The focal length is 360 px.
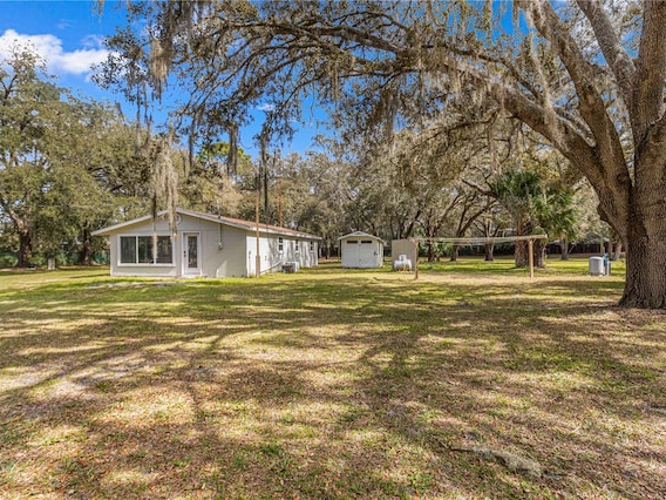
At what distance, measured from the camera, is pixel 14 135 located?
19.3 meters

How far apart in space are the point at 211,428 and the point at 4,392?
216 centimetres

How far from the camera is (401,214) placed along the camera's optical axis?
88.3 feet

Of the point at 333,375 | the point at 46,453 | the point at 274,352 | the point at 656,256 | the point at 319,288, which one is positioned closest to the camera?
the point at 46,453

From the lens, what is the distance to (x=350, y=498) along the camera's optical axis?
1.72m

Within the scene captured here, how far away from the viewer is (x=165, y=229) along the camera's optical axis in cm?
1428

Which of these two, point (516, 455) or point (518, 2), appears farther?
point (518, 2)

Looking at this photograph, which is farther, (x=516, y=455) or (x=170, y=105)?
(x=170, y=105)

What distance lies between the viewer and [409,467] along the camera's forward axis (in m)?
1.94

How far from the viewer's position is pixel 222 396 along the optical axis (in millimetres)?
2975

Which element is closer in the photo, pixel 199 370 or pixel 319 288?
pixel 199 370

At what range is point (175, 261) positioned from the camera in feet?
47.4

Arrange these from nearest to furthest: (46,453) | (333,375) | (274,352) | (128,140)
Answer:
1. (46,453)
2. (333,375)
3. (274,352)
4. (128,140)

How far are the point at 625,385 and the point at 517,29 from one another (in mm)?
4137

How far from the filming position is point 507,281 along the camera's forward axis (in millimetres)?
11893

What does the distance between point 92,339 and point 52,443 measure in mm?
3034

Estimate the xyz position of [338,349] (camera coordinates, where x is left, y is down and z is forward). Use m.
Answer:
(-0.06, 1.16, 4.26)

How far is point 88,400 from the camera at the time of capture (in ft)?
9.69

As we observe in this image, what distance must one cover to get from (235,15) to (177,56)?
1.12 meters

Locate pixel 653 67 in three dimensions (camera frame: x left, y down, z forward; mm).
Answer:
(-4534, -2577, 5052)

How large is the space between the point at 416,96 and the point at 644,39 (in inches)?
136

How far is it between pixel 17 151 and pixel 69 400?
23.2m

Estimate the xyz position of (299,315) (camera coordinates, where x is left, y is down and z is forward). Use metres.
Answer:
(0.59, 1.16, 6.55)
